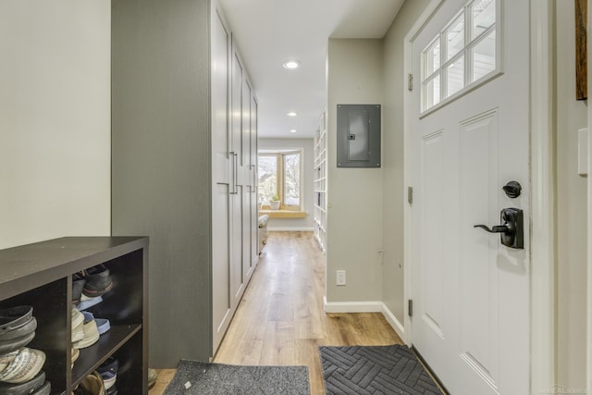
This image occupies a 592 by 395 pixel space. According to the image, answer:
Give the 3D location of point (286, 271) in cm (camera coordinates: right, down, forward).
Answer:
(-12, 93, 330)

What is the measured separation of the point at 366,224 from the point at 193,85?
5.17 feet

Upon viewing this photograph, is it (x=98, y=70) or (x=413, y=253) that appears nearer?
(x=98, y=70)

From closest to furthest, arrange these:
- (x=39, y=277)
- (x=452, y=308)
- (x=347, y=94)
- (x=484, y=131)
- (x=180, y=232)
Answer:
(x=39, y=277) < (x=484, y=131) < (x=452, y=308) < (x=180, y=232) < (x=347, y=94)

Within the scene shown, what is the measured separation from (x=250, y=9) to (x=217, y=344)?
2.22m

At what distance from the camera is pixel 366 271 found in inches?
84.6

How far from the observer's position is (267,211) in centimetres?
679

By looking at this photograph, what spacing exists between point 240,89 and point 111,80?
3.62 ft

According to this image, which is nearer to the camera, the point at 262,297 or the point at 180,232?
the point at 180,232

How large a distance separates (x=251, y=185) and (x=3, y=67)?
2.14 meters

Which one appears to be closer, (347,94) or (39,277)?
(39,277)

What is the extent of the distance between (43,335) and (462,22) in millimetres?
1937

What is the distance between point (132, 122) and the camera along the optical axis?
145 cm

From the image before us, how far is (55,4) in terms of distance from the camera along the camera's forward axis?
107cm

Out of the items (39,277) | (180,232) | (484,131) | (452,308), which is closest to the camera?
(39,277)

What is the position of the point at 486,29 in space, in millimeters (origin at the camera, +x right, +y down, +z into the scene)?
(753, -667, 1040)

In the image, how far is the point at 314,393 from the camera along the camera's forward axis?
4.19ft

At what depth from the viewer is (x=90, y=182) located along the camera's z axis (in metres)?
1.28

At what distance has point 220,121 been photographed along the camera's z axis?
1.69 m

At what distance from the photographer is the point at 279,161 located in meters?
7.00

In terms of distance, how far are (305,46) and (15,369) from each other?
2.54 metres

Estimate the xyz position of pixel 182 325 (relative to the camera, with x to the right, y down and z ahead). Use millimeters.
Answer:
(-631, 711, 1462)

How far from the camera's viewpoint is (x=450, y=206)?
126 centimetres
